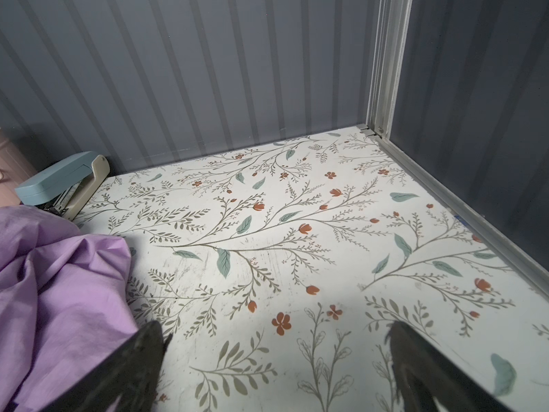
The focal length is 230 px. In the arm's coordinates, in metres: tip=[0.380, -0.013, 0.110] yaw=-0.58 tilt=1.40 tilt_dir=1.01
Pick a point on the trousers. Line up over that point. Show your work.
Trousers: at (30, 284)
Going straight down, the gripper lands at: (295, 411)
Offset right in the image ≈ -0.243 m
Offset up in the image ≈ 0.082 m
Image right, in the arm's axes = (cos(yaw), sin(yaw)) = (cos(-0.58), sin(-0.58)) = (0.836, -0.548)
Image up, in the arm's axes = (-sin(yaw), cos(yaw)) = (0.548, 0.836)
Move = offset right × image right + offset up × image up = -0.243 × (0.836, -0.548) + 0.082 × (0.548, 0.836) = (-0.158, 0.202) m
New position = tip + move = (0.380, -0.013) + (-0.158, 0.202) = (0.222, 0.189) m
Distance to move = √((-0.158)² + 0.202²) = 0.256 m
Lined up to begin with (within 0.02 m)? 0.256 ≥ 0.02, so no
